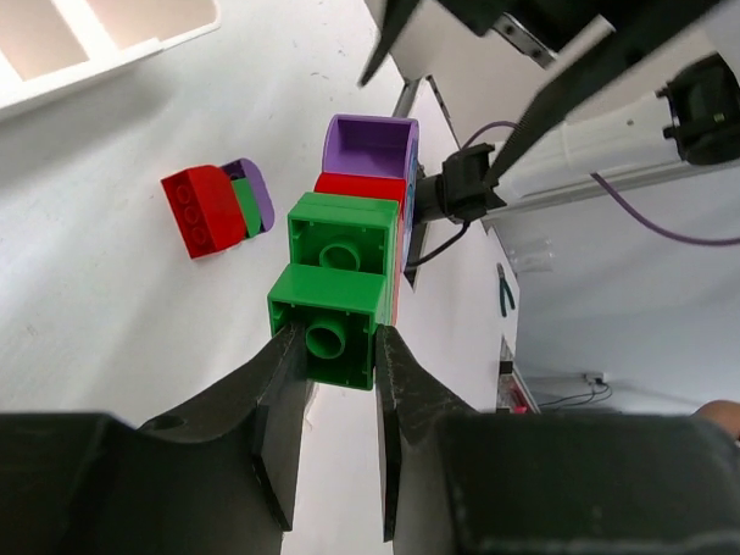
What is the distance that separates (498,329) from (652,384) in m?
1.940

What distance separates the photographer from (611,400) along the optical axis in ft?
8.904

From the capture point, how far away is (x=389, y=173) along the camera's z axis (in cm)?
19.0

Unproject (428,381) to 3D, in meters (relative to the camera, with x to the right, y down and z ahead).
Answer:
(0.012, 0.021, 0.098)

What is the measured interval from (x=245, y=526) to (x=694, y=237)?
1.232 meters

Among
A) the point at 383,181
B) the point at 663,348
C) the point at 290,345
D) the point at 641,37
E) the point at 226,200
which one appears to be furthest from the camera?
the point at 663,348

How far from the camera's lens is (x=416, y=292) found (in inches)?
27.40

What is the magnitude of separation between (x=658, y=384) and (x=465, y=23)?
2.720m

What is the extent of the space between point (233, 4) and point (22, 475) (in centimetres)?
51.8

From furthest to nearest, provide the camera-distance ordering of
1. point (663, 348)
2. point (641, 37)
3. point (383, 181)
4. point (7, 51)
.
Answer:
1. point (663, 348)
2. point (7, 51)
3. point (641, 37)
4. point (383, 181)

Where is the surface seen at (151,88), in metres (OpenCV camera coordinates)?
(-0.167, -0.144, 0.360)

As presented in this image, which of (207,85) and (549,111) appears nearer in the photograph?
(549,111)

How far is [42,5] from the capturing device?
23.9cm

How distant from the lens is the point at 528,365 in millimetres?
2630

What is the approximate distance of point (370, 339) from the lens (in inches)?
5.40

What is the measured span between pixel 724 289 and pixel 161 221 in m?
1.311

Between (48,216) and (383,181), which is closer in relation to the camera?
(383,181)

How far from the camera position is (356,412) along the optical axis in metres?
0.520

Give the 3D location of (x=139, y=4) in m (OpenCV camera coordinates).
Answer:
(-0.145, -0.172, 0.296)

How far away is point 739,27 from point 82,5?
46.1 centimetres

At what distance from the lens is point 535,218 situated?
1.116 metres

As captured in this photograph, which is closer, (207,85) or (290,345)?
(290,345)

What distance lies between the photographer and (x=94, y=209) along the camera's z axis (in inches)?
12.10
